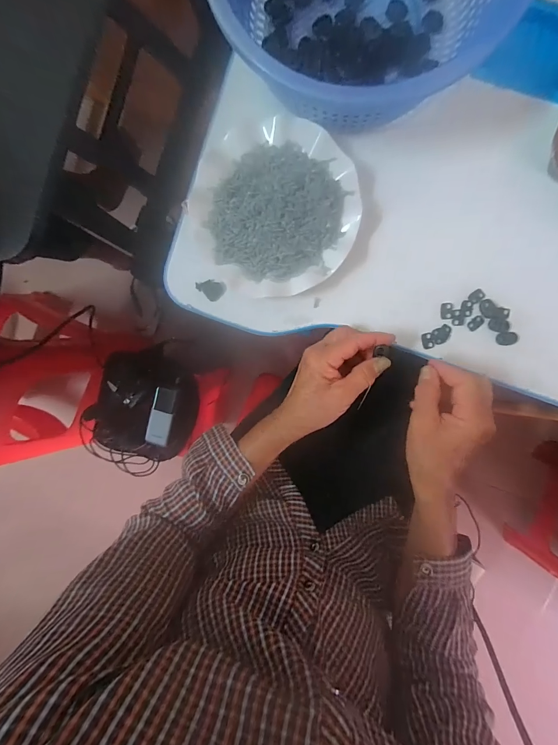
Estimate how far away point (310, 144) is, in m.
0.34
